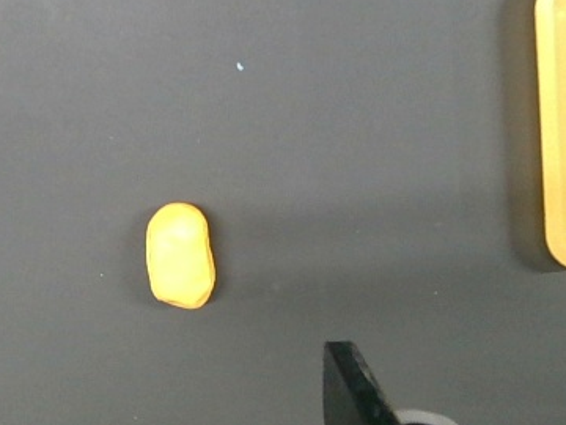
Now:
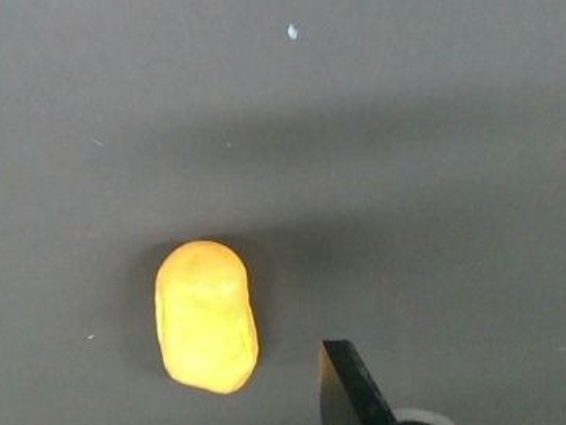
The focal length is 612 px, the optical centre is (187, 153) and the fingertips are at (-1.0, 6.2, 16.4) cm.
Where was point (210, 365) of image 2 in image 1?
[182, 284]
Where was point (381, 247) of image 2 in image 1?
[303, 217]
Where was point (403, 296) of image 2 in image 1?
[320, 253]
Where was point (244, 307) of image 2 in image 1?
[205, 245]
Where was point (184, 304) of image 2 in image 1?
[166, 242]
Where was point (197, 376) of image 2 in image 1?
[173, 294]
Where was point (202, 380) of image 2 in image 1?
[176, 296]
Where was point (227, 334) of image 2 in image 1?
[194, 262]
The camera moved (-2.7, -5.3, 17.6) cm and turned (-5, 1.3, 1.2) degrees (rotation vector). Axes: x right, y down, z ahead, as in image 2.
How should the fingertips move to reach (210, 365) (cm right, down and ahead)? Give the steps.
Same point in image 1: (182, 284)
Lens distortion: small
Without the rotation = (182, 284) rotated by (5, -1.3, -1.2) degrees = (170, 229)
Disparity in y = 229 − 365 = -136 px
Pixels from centre = 229 − 153 = 76 px
Depth = (focal length × move down − pixels from centre × move ahead) / disparity = (612 × (-5.3) − 76 × 17.6) / (-136) = (-3243.6 − 1337.6) / (-136) = -4581.2 / (-136) = 33.7 cm
Right of the camera = (x − centre x) × depth / focal length = (210 − 187) × 33.7 / 612 = 1.3 cm
Down from the camera = (y − centre y) × depth / focal length = (365 − 153) × 33.7 / 612 = 11.7 cm
From the fingertips = (right, down, depth) − fingertips = (1.3, 11.7, 33.7) − (-1.0, 6.2, 16.4) = (2.3, 5.5, 17.3) cm
Between the fingers? no
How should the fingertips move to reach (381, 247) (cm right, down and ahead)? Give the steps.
Same point in image 1: (303, 217)
Lens distortion: small
Without the rotation = (303, 217) rotated by (5, -1.3, -1.2) degrees = (289, 161)
Disparity in x = 289 − 381 = -92 px
Pixels from centre = 289 − 187 = 102 px
Depth = (focal length × move right − pixels from centre × move ahead) / disparity = (612 × (-2.7) − 102 × 17.6) / (-92) = (-1652.4 − 1795.2) / (-92) = -3447.6 / (-92) = 37.5 cm
Right of the camera = (x − centre x) × depth / focal length = (381 − 187) × 37.5 / 612 = 11.9 cm
Down from the camera = (y − centre y) × depth / focal length = (247 − 153) × 37.5 / 612 = 5.8 cm
From the fingertips = (right, down, depth) − fingertips = (11.9, 5.8, 37.5) − (-1.0, 6.2, 16.4) = (12.9, -0.4, 21.1) cm
Between the fingers? no
